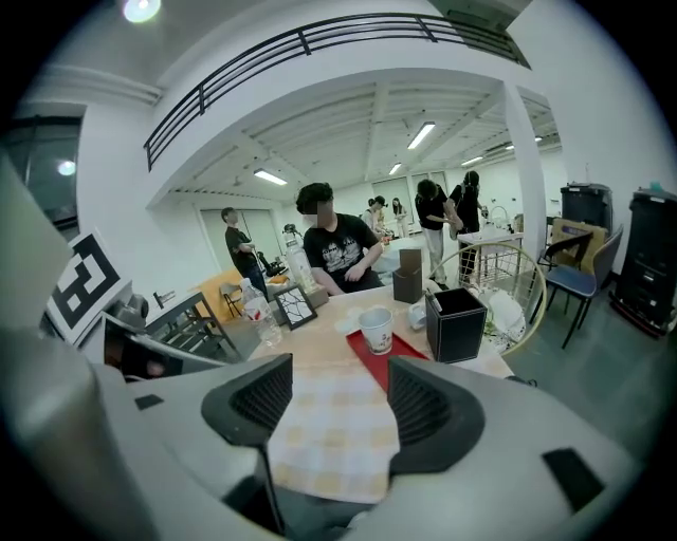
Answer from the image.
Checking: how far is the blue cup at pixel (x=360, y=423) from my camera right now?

I can't find the blue cup in this picture.

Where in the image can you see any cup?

(x=376, y=328)

